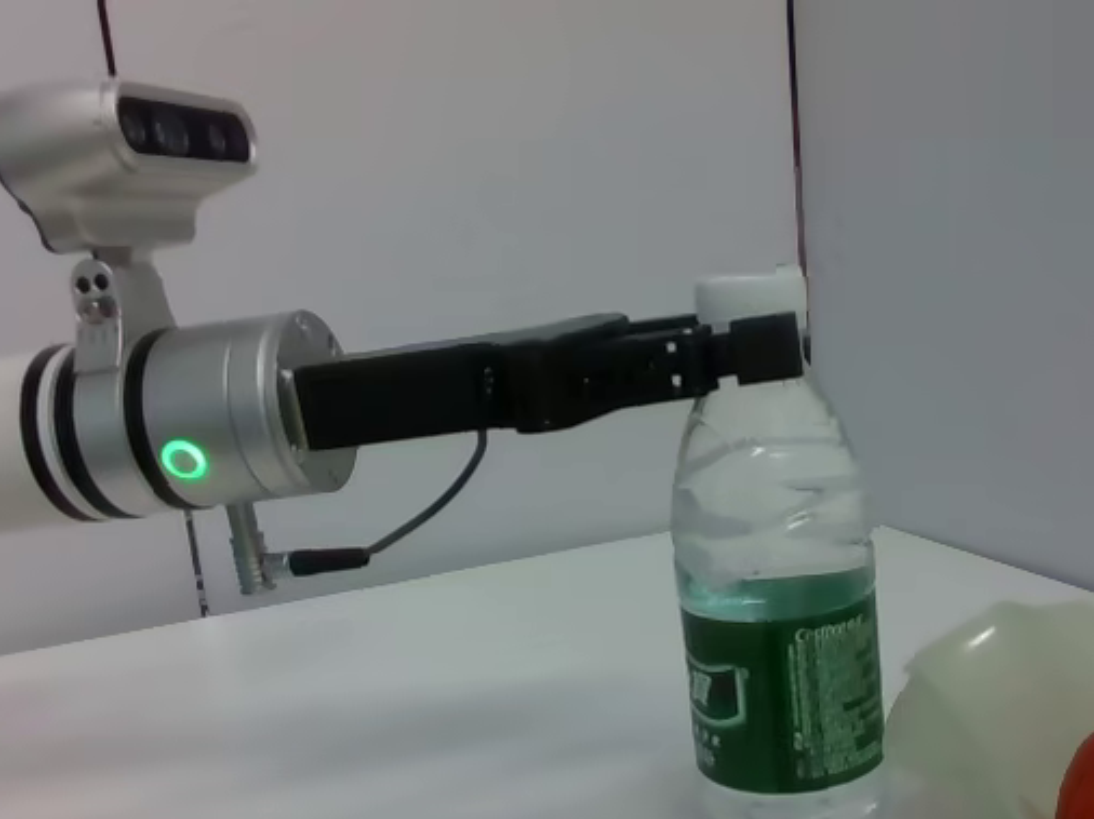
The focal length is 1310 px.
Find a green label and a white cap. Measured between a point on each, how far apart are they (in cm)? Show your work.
Green label: at (783, 690), depth: about 37.3 cm
White cap: at (740, 297), depth: about 35.8 cm
Gap across the image: about 11.0 cm
Depth gap = 37.3 - 35.8 = 1.5 cm
Distance = sqrt(gap across the image^2 + depth gap^2) = sqrt(11.0^2 + 1.5^2) = 11.1 cm
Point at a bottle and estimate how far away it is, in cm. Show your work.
Pixel: (770, 528)
Opposite edges: (685, 639), (874, 620)
Span in pixels = sqrt((874 - 685)^2 + (639 - 620)^2) = 190 px
Physical span: about 5.5 cm
Depth = focal length * physical span / span in pixels = 1310 * 5.5 / 190 = 37.9 cm
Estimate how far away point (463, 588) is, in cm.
74.3
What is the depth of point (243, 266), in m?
0.736
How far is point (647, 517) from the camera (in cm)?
85.8
